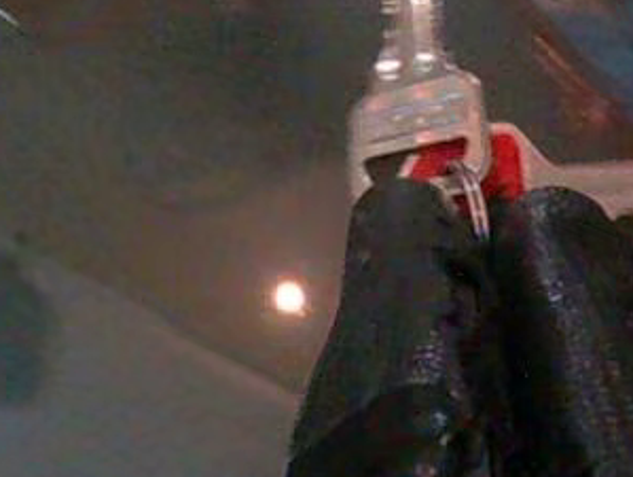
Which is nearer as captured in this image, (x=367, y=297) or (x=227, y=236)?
(x=367, y=297)

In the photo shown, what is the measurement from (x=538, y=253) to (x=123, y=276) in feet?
0.225

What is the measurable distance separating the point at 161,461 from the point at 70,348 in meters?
0.021

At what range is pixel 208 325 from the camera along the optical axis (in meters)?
0.121

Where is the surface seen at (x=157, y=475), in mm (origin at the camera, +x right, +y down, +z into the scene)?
(-20, 30, 116)

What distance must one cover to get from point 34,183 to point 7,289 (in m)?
0.016

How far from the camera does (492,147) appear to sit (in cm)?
10.5

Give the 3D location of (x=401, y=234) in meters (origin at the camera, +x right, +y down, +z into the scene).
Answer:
(0.008, 0.000, 0.079)

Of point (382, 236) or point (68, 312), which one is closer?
point (382, 236)

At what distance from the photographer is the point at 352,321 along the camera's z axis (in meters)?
0.073

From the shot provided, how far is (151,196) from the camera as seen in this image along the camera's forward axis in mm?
129

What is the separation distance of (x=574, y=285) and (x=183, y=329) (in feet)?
0.210

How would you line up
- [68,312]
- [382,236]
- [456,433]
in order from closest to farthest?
[456,433]
[382,236]
[68,312]

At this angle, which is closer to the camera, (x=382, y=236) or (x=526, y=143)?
(x=382, y=236)

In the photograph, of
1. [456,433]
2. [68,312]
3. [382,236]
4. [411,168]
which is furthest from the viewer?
[68,312]

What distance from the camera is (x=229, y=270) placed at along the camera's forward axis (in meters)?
0.122

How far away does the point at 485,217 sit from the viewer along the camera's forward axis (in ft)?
0.306

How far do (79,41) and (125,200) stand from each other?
0.099 feet

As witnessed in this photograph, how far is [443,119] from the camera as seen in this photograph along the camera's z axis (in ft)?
0.344

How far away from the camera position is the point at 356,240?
85 mm

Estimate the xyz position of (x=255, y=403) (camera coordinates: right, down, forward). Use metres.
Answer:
(-0.008, 0.021, 0.116)

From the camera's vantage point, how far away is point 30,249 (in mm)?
132
